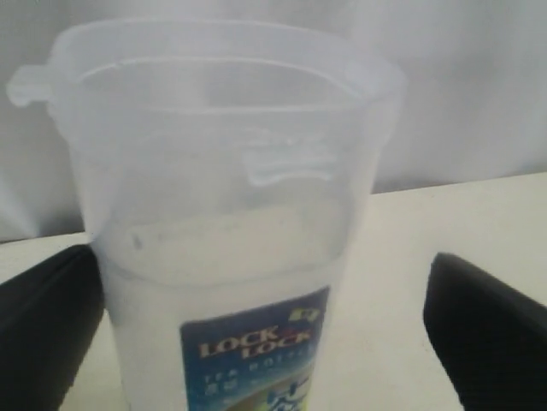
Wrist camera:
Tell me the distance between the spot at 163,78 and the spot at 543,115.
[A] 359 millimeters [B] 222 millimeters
[A]
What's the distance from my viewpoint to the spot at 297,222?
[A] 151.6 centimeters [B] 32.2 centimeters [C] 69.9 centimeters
[B]
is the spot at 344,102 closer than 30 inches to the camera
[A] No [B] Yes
[B]
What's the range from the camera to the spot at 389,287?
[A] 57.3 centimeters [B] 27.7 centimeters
[B]
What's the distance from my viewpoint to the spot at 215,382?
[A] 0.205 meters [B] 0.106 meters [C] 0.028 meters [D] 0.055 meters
[B]
